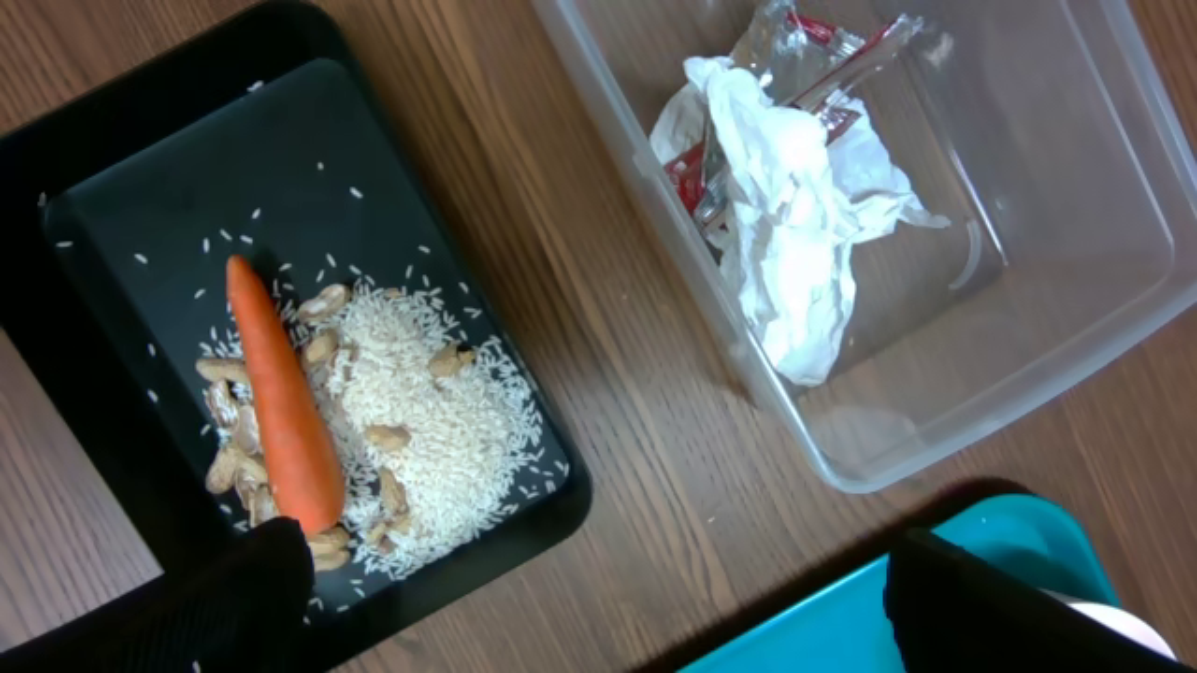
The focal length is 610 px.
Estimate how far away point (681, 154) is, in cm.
29.6
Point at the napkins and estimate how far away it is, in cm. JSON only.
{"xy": [795, 208], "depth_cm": 25.0}
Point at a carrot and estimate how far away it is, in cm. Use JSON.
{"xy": [287, 421], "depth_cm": 28.1}
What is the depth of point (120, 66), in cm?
28.6
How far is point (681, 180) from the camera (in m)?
0.295
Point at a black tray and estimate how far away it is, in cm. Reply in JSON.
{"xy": [152, 208], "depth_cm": 29.3}
